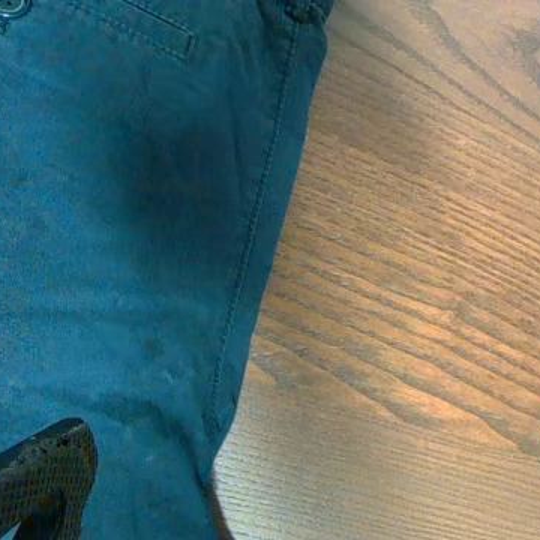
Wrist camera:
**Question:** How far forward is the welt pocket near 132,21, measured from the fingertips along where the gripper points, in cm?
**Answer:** About 15.5 centimetres.

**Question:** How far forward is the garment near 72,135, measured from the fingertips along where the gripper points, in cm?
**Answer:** About 12.3 centimetres.

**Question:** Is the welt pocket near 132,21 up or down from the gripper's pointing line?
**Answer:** Up.

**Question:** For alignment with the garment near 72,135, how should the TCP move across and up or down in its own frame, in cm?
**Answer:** 9.9 centimetres to the left, 3.6 centimetres up.

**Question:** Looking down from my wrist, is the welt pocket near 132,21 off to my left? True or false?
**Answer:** True.

